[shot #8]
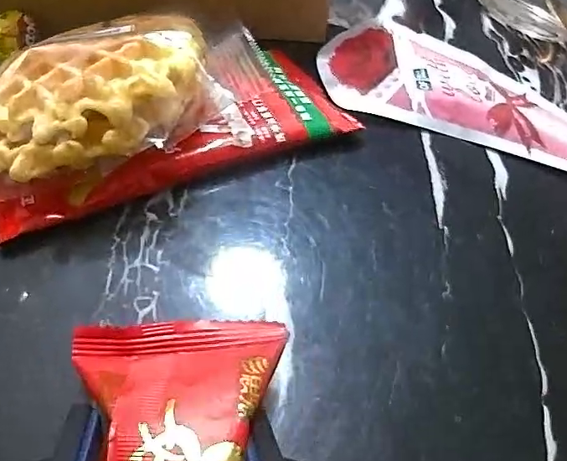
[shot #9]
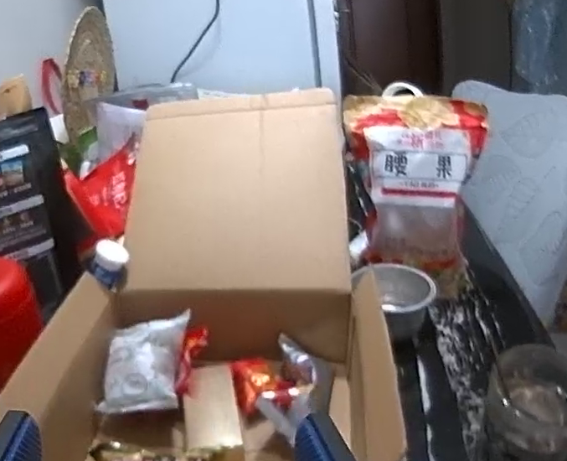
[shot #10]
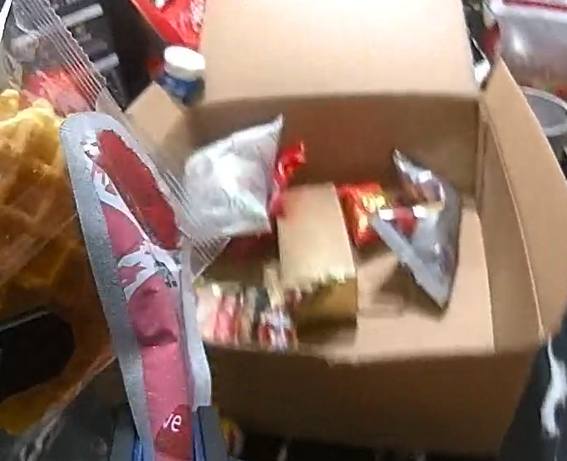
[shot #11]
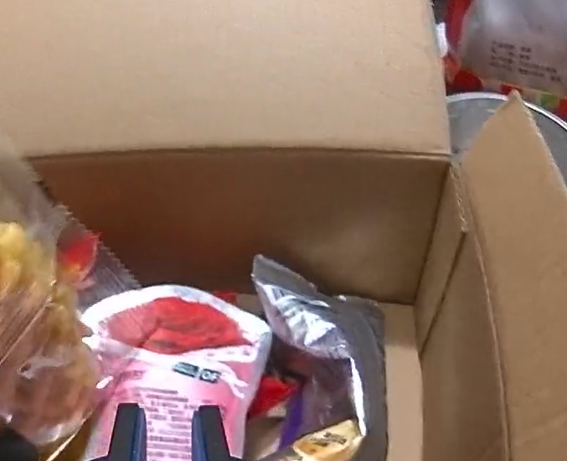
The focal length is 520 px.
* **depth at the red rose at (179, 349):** 7 inches.
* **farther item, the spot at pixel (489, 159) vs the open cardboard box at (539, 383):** The spot at pixel (489, 159).
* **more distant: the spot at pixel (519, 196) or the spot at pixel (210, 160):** The spot at pixel (210, 160).
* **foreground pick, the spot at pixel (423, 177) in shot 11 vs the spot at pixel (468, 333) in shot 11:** The spot at pixel (468, 333) in shot 11.
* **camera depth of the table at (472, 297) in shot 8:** 6 inches.
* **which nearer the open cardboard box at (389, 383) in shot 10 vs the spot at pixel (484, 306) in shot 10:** The open cardboard box at (389, 383) in shot 10.
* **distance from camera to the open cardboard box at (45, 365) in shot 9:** 14 inches.
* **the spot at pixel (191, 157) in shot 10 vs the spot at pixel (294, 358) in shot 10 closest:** The spot at pixel (294, 358) in shot 10.
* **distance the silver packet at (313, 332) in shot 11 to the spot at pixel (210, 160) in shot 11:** 3 inches.
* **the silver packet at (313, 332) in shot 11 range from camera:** 7 inches.
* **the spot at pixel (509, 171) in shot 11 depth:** 6 inches.
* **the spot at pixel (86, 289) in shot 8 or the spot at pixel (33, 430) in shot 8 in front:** The spot at pixel (33, 430) in shot 8.
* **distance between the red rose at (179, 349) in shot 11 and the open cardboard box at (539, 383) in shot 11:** 5 inches.
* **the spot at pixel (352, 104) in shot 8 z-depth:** 8 inches.
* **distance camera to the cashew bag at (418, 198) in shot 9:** 23 inches.
